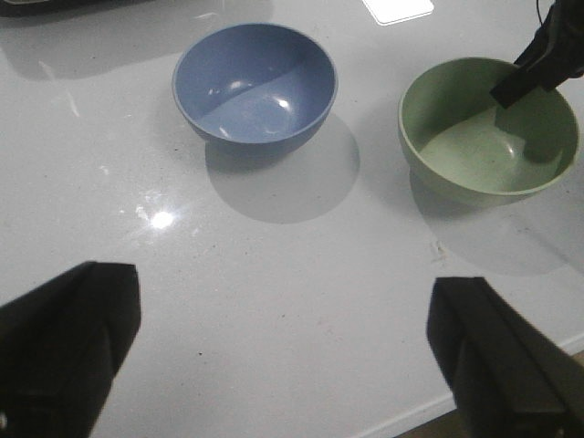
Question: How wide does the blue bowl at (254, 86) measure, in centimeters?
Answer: around 13.2cm

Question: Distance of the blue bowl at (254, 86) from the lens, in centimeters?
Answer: around 42.9cm

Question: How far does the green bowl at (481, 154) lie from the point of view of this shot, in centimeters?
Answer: around 39.5cm

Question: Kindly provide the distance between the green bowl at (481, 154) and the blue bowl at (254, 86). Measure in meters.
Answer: around 0.217m

